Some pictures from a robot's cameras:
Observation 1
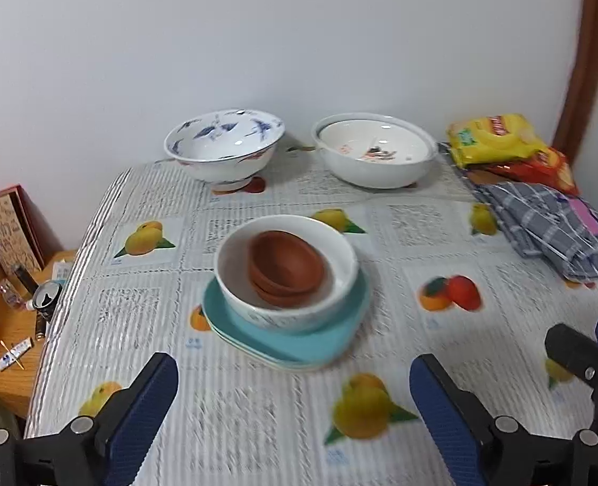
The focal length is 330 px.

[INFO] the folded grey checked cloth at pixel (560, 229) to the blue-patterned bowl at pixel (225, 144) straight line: 53.7 centimeters
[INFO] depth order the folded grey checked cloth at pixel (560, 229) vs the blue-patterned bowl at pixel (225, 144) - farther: the blue-patterned bowl
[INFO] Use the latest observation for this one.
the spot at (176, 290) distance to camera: 35.1 centimeters
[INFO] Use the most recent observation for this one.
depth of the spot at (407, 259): 38.5 centimeters
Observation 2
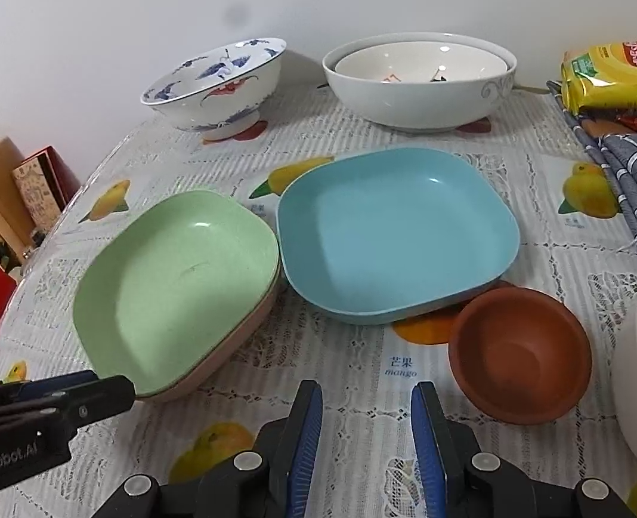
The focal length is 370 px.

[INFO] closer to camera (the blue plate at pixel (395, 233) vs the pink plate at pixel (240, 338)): the pink plate
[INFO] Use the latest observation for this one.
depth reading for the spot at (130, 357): 21.8 centimeters
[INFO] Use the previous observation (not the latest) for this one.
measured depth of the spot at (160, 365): 9.5 centimeters
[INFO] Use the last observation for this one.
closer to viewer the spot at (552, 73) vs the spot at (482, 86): the spot at (482, 86)
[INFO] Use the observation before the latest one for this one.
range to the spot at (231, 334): 26.4 centimeters
